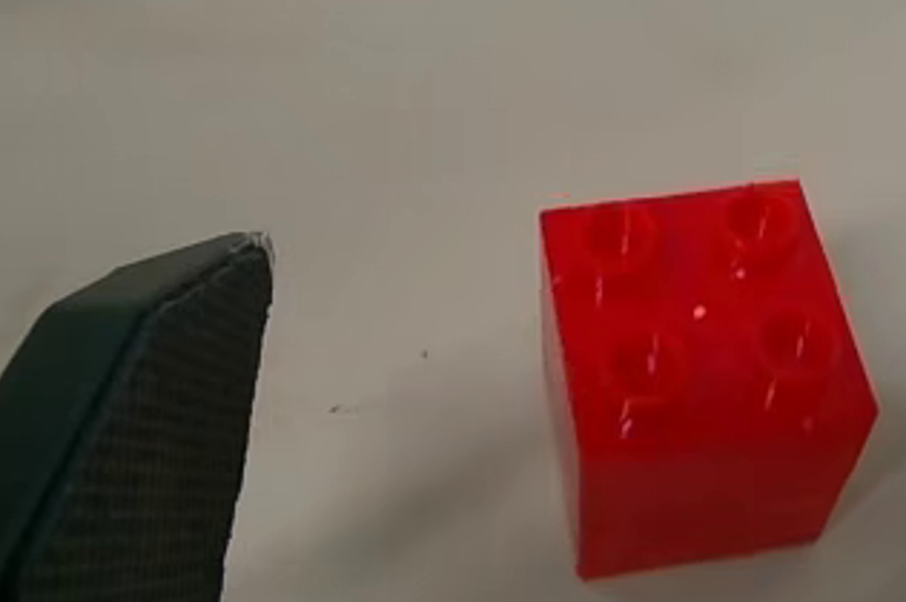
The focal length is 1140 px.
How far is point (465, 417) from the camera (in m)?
0.142
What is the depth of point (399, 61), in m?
0.184
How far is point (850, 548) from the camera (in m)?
0.129
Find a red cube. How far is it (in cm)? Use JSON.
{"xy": [715, 402], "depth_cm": 10.8}
